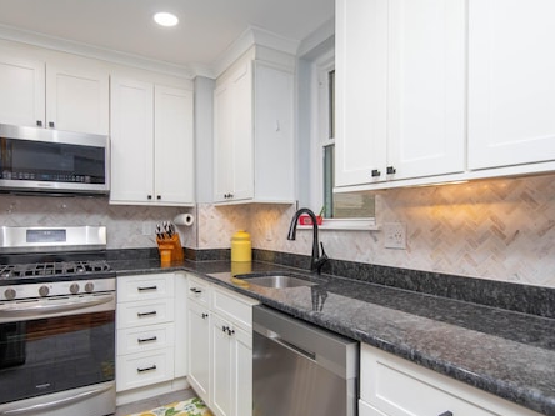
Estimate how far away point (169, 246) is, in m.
2.989
